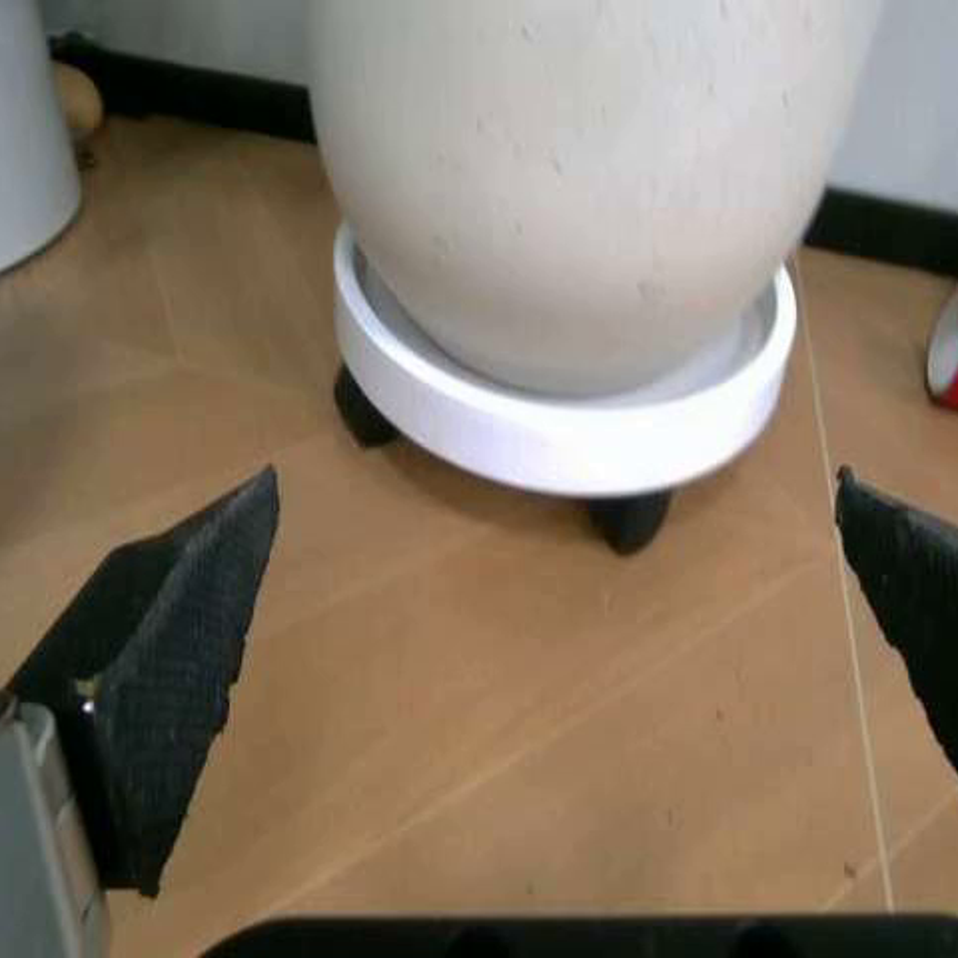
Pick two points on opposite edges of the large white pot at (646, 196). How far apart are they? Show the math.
Physical span ≈ 30.9 cm
Opposite edges: (338, 196), (817, 196)
Span in pixels = 817 - 338 = 479 px
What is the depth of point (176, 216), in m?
0.82
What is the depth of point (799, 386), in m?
0.66
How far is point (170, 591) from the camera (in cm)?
8.6
